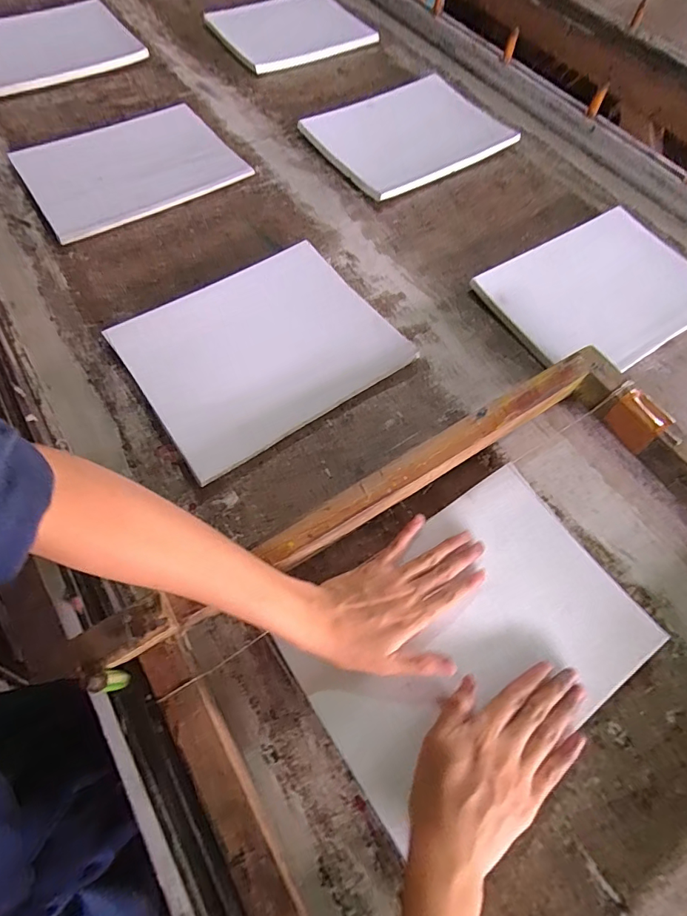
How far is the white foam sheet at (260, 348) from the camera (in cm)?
50.9
